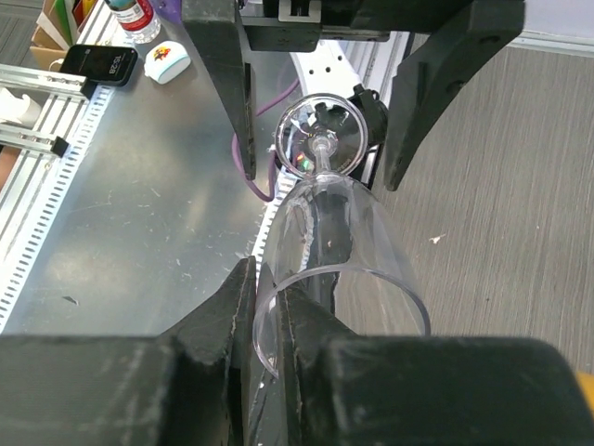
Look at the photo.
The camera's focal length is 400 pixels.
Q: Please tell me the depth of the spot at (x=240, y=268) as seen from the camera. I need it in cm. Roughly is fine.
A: 13 cm
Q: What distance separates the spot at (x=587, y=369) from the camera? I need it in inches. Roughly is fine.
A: 19 in
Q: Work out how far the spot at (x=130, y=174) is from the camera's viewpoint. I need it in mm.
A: 634 mm
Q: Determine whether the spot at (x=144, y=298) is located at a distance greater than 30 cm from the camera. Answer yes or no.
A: yes
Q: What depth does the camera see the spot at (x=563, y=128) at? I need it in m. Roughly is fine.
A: 0.57 m
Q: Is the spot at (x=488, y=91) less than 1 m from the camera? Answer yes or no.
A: yes
